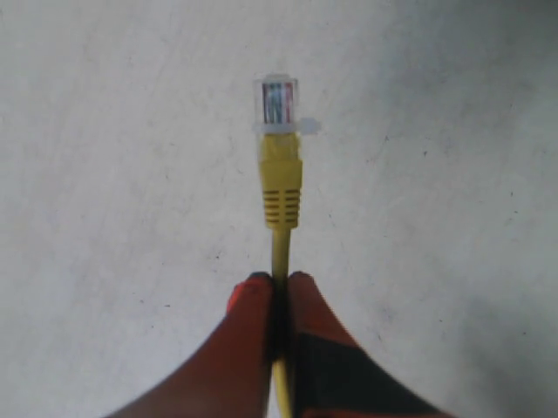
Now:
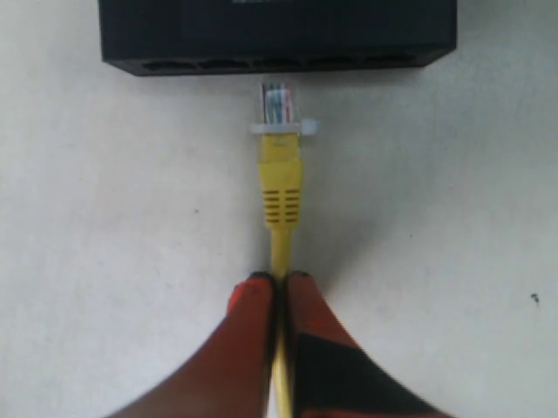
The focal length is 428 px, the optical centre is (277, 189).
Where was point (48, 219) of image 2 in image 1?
out of view
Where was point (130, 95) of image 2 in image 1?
out of view
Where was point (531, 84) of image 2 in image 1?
out of view
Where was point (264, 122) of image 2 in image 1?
moved
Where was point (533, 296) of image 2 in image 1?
out of view
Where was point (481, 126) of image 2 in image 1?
out of view
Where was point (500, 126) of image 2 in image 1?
out of view
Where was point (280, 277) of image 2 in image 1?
on the gripper
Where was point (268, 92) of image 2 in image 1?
moved
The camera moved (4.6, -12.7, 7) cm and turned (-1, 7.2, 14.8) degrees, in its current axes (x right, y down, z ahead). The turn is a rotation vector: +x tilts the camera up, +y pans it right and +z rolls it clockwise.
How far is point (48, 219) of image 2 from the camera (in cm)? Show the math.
Same point in image 1: out of view, so can't triangulate
Depth by eye ≈ 12.8 cm
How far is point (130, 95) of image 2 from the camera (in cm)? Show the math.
Same point in image 1: out of view, so can't triangulate
Depth by eye ≈ 12.5 cm
